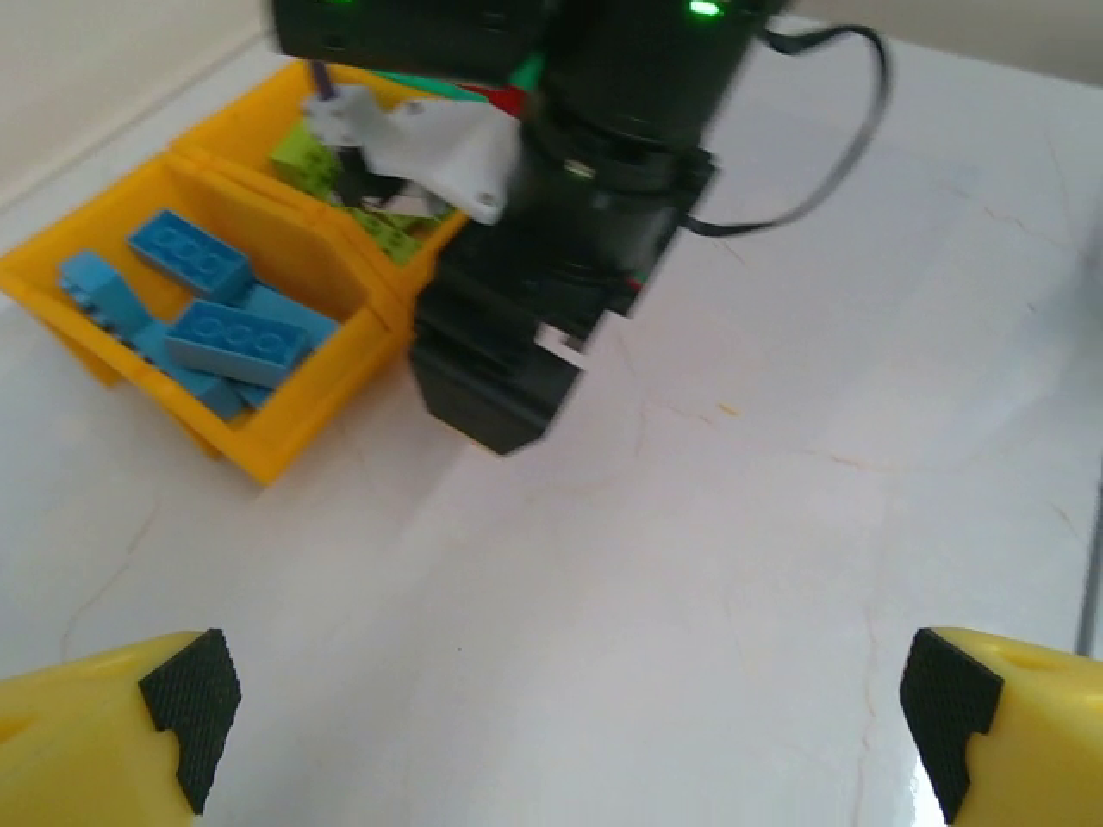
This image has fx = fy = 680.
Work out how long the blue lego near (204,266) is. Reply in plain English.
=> About 0.072 meters, I think.
